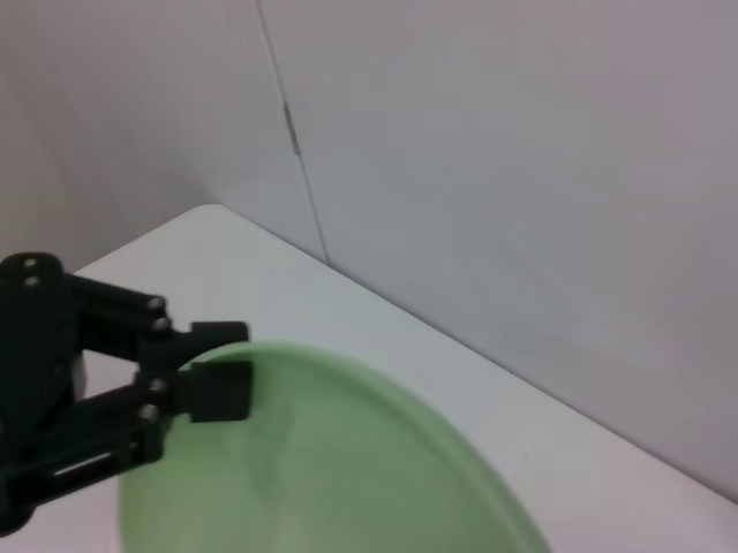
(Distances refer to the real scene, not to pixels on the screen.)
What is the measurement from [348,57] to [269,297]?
0.257 metres

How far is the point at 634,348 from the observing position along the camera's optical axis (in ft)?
1.371

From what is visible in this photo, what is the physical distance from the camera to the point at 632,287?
15.49 inches

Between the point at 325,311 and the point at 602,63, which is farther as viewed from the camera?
the point at 325,311

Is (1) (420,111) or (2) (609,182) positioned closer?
(2) (609,182)

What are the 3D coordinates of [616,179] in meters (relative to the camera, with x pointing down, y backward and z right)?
(-0.051, -0.362, 0.123)

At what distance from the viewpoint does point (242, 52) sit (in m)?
0.585

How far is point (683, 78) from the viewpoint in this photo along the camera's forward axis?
308mm

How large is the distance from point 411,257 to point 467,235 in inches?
3.28

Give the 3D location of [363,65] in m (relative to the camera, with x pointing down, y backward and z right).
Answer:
(-0.144, -0.473, -0.009)

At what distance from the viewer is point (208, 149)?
2.454ft

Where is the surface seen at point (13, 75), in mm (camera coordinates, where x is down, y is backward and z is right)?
(-301, -1043, -538)

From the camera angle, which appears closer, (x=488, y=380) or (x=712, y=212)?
(x=712, y=212)

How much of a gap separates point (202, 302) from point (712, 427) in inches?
17.62

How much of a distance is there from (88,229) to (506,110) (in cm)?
109.3

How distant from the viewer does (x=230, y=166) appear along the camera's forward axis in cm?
73.2

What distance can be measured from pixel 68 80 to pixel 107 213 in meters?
0.284

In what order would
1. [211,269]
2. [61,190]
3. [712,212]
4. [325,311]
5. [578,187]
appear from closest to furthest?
[712,212]
[578,187]
[325,311]
[211,269]
[61,190]

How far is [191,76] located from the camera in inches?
26.73

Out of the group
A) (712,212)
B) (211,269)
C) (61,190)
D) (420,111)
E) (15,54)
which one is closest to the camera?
(712,212)

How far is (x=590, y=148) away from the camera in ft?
1.194

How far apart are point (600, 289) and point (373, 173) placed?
0.201 metres

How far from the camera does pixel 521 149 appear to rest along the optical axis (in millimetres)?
402
